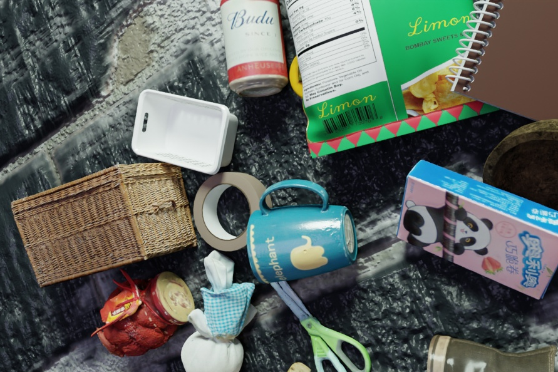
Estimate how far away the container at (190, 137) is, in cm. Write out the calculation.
Edge pixels: (134, 120), (235, 142)
Physical span ~ 12.5 cm
Apparent span = sqrt((235 - 134)**2 + (142 - 120)**2) = 103 px
Focal length ~ 570 px
Depth = focal length * physical span / apparent span = 570 * 12.5 / 103 = 69.2 cm
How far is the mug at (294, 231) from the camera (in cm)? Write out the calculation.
Edge pixels: (245, 231), (356, 231)
Physical span ~ 11.9 cm
Apparent span = 356 - 245 = 111 px
Depth = focal length * physical span / apparent span = 570 * 11.9 / 111 = 61.1 cm
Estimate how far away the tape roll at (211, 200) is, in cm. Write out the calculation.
Edge pixels: (229, 172), (229, 251)
Physical span ~ 9.6 cm
Apparent span = 251 - 172 = 79 px
Depth = focal length * physical span / apparent span = 570 * 9.6 / 79 = 69.3 cm
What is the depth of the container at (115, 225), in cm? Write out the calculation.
Edge pixels: (22, 240), (187, 196)
Physical span ~ 21.4 cm
Apparent span = sqrt((187 - 22)**2 + (240 - 196)**2) = 171 px
Depth = focal length * physical span / apparent span = 570 * 21.4 / 171 = 71.3 cm
